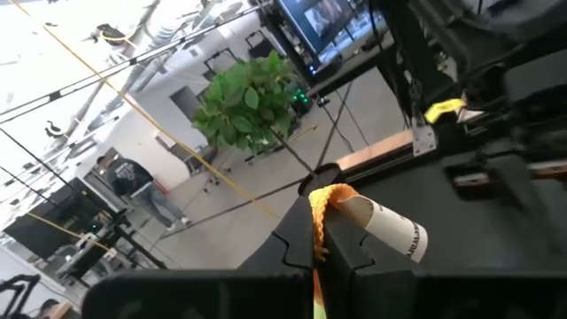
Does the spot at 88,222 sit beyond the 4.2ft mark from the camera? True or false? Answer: True.
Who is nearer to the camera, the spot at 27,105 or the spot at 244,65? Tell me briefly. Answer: Closer: the spot at 244,65
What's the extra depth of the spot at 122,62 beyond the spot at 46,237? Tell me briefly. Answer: The spot at 122,62 is 6.0ft farther back.
